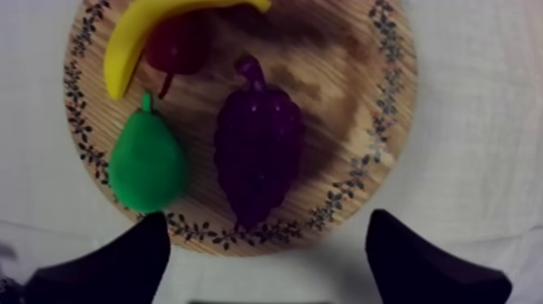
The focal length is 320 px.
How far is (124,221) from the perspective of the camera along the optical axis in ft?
0.927

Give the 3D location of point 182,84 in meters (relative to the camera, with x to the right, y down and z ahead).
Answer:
(-0.080, -0.056, 0.246)

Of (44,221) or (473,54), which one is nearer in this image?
(473,54)

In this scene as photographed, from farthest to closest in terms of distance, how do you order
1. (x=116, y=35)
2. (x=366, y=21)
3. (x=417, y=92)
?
1. (x=417, y=92)
2. (x=366, y=21)
3. (x=116, y=35)

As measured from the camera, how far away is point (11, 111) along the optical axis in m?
0.255

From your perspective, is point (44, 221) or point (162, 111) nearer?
point (162, 111)

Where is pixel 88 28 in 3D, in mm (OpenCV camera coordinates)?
(-171, -111, 227)

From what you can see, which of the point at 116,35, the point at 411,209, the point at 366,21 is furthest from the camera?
the point at 411,209

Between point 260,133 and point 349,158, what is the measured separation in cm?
8.4

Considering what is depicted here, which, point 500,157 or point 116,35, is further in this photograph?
point 500,157

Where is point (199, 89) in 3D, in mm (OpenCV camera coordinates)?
(-65, -52, 246)

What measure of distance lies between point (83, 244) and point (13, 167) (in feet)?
0.422

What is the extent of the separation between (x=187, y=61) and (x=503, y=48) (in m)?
0.276

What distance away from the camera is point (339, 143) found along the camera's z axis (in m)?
0.250

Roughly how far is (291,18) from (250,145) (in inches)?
4.11

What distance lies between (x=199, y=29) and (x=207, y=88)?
49 millimetres

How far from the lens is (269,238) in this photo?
26.8cm

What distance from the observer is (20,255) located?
0.308 meters

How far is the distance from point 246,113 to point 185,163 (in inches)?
2.81

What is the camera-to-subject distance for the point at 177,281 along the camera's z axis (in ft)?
0.984

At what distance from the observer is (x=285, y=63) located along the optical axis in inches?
9.36

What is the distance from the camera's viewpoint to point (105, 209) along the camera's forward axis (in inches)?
11.01

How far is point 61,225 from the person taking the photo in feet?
0.947
